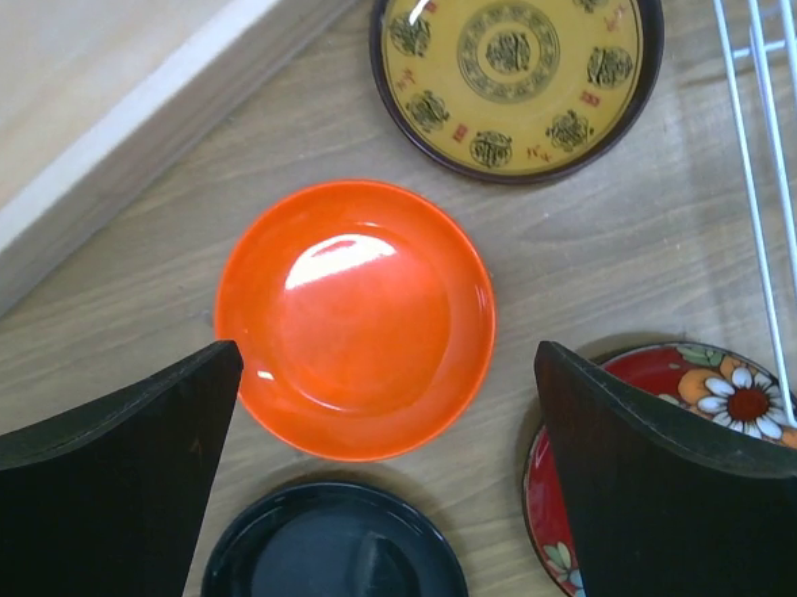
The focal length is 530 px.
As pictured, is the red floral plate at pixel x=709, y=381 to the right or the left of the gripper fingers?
right
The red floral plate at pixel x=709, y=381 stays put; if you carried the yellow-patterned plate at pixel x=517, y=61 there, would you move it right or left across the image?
right
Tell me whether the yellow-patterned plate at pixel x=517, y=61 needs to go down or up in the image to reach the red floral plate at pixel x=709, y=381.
down
